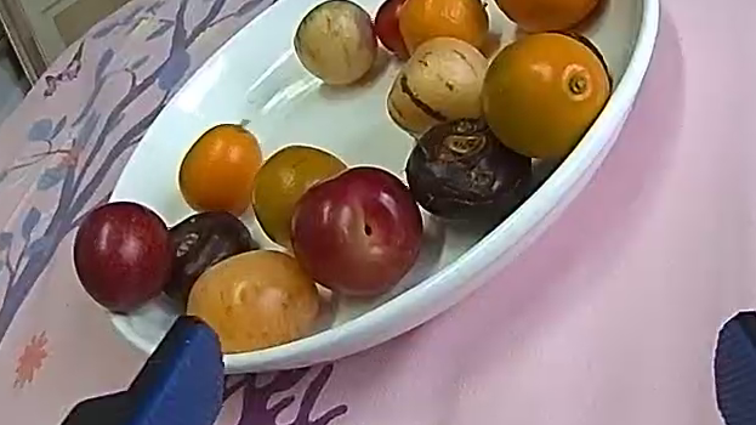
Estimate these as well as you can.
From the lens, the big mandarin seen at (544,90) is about 21 cm away.
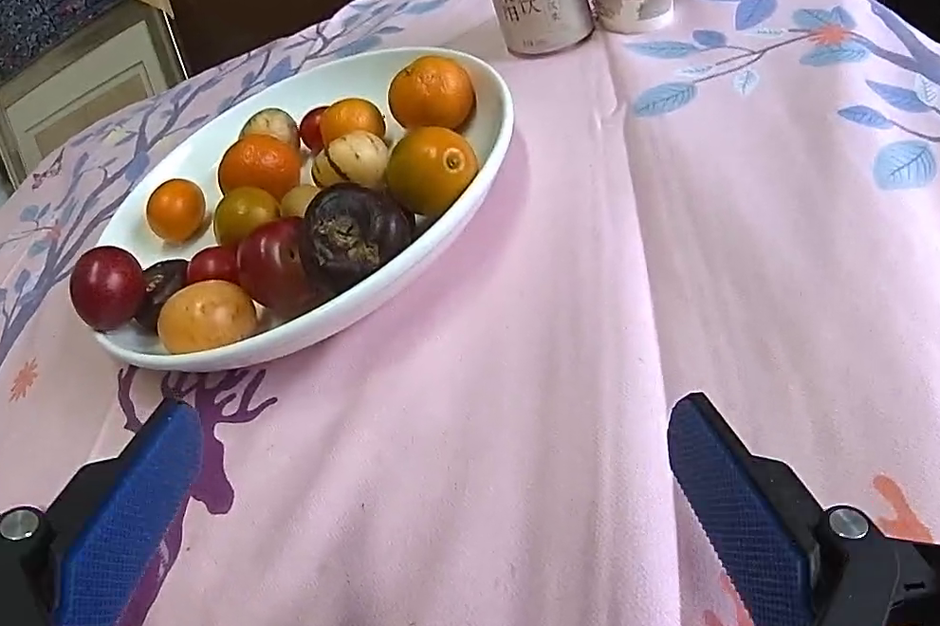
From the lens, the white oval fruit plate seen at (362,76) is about 38 cm away.
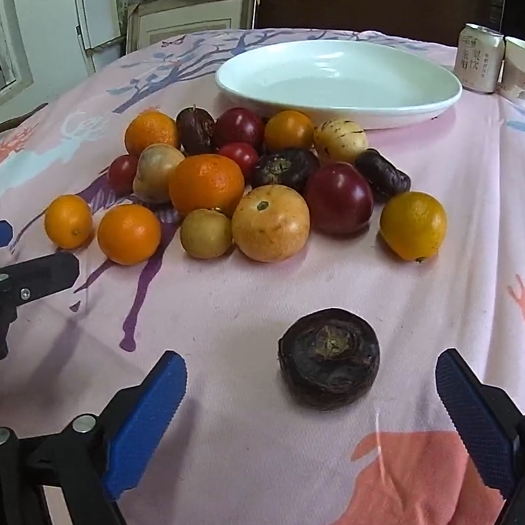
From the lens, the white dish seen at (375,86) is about 35 cm away.
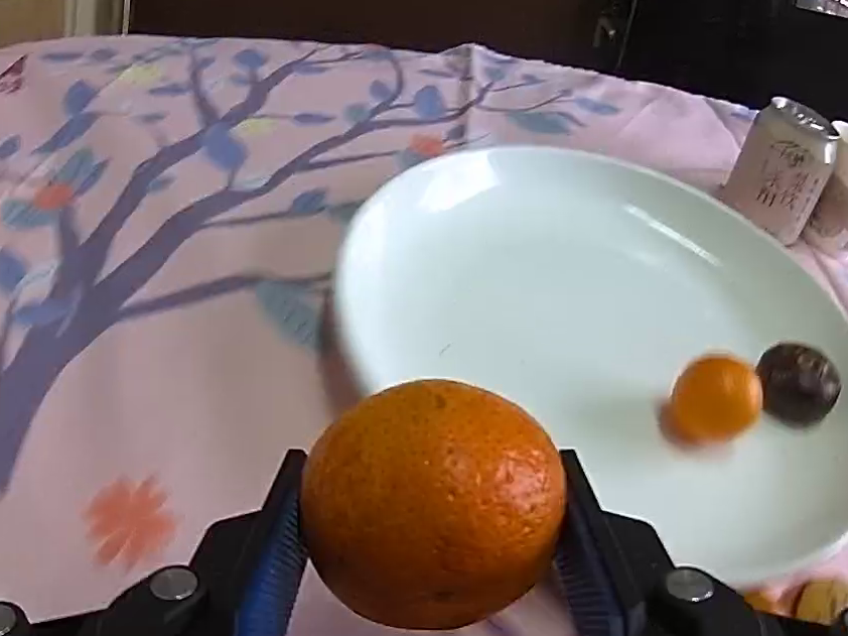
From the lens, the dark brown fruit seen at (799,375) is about 24 cm away.
